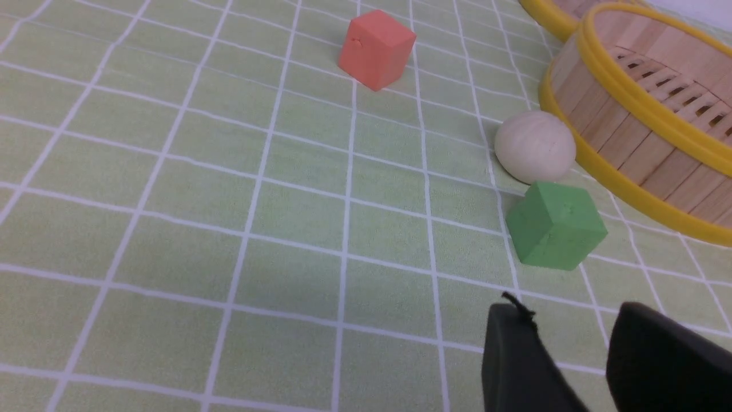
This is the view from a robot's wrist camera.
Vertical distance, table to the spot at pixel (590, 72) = 5 centimeters
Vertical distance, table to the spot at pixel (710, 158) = 6 centimeters
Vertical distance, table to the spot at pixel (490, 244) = 0 centimeters
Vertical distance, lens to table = 20 centimeters
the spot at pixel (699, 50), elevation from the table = 5 centimeters
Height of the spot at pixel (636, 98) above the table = 6 centimeters
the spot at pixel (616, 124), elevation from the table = 4 centimeters
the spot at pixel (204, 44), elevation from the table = 0 centimeters
